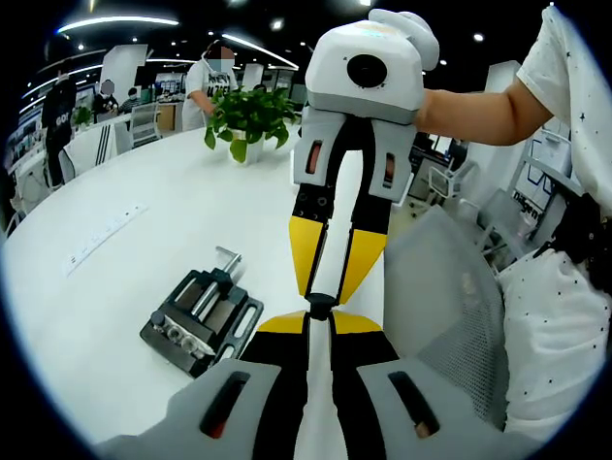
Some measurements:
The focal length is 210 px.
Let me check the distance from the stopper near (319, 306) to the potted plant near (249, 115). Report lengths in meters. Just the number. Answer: 0.674
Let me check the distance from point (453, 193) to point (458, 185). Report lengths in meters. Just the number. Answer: 0.168
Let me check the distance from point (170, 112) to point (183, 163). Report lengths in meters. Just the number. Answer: 3.927
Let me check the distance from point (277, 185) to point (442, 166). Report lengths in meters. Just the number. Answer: 2.776
